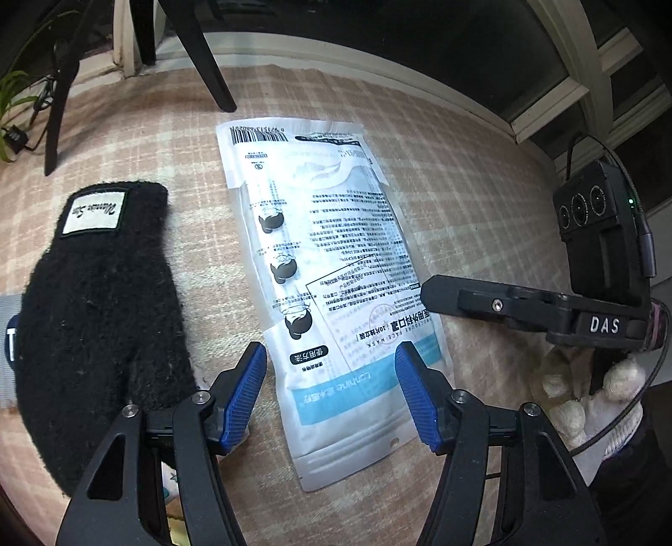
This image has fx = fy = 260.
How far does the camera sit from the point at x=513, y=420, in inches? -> Maybe 2.4 in.
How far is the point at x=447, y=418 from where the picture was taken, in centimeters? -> The point at x=447, y=418 sits about 6.8 cm away.
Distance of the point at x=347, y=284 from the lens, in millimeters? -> Maybe 150 mm.
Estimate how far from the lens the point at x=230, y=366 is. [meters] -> About 0.123 m.
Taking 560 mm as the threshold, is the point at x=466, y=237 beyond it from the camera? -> no
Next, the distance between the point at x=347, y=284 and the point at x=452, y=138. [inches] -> 12.3 in or so.
